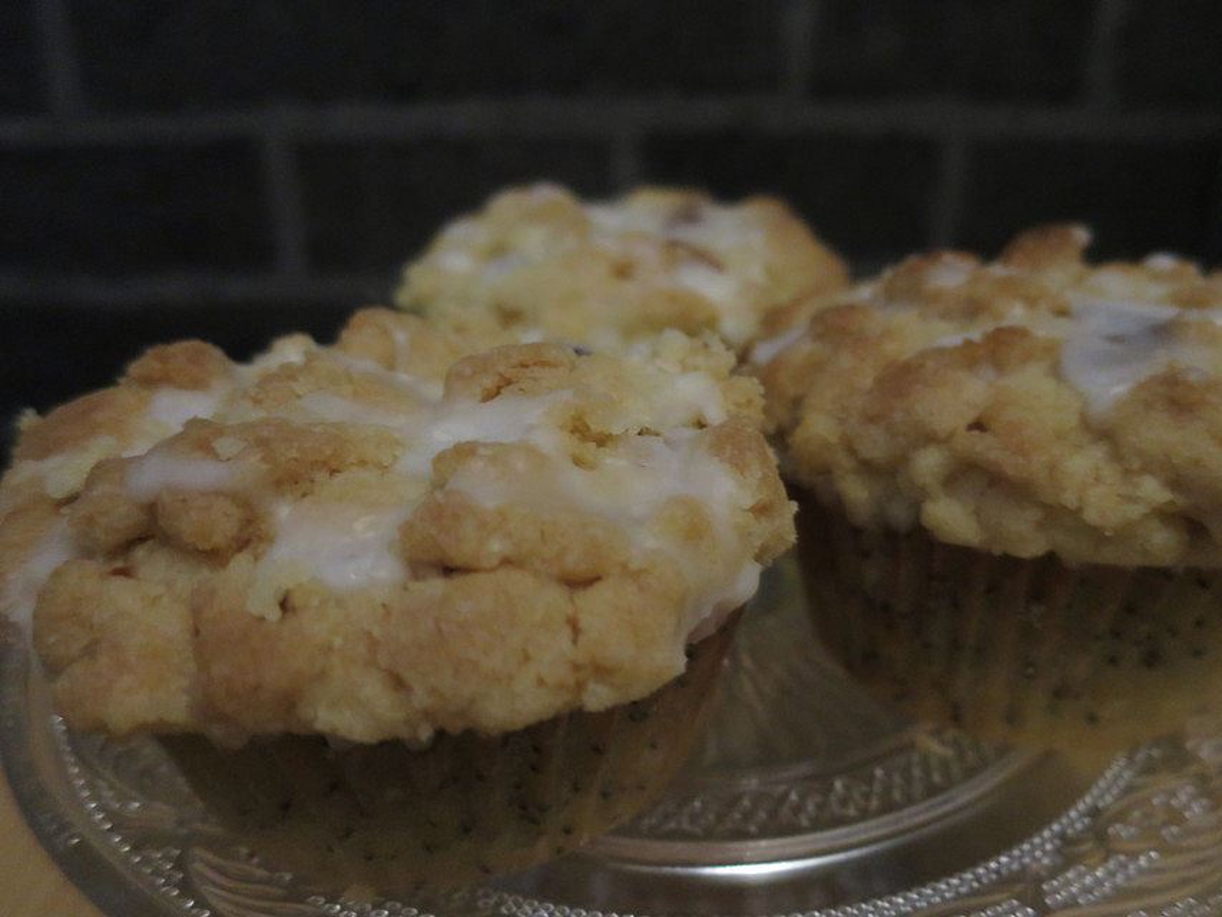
Could you tell me how long the muffin at pixel 619,267 is in the real world? 7.6 cm
